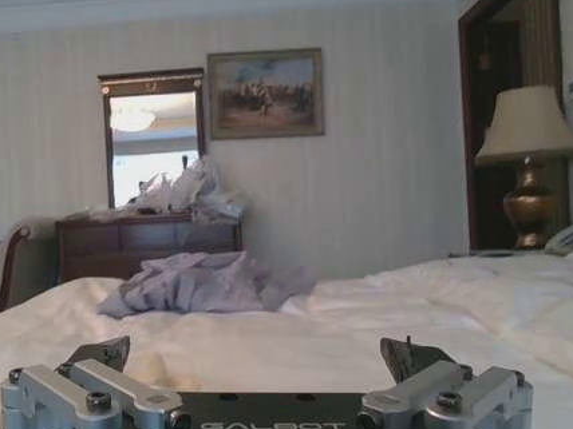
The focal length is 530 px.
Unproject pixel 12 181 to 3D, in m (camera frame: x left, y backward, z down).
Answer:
(1.971, -3.592, -0.243)

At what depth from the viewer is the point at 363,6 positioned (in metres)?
3.756

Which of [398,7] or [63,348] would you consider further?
[398,7]

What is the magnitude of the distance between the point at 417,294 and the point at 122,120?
9.475 feet

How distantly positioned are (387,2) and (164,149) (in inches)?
73.40

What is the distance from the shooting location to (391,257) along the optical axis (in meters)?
3.740

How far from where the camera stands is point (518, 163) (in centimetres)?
251.2

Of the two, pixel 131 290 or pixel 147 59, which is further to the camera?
pixel 147 59

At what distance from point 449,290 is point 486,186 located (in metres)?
2.692

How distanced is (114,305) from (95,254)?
2181mm

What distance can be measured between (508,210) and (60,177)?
112.31 inches

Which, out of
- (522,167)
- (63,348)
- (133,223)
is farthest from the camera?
(133,223)

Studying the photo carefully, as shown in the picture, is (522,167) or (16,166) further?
(16,166)

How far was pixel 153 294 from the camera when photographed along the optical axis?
115.0 centimetres

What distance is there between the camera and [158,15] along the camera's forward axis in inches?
144.81

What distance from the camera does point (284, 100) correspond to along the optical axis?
12.181 feet

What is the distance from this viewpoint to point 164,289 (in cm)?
115.7

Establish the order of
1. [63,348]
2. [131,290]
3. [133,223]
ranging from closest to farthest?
[63,348], [131,290], [133,223]

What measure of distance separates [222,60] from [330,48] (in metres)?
0.752

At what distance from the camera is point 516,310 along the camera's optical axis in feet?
2.757

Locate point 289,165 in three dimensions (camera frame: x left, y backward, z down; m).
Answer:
(-0.016, -3.714, -0.345)

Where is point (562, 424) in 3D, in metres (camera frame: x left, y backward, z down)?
(-0.241, -0.480, 0.185)

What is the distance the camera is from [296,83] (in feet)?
12.201
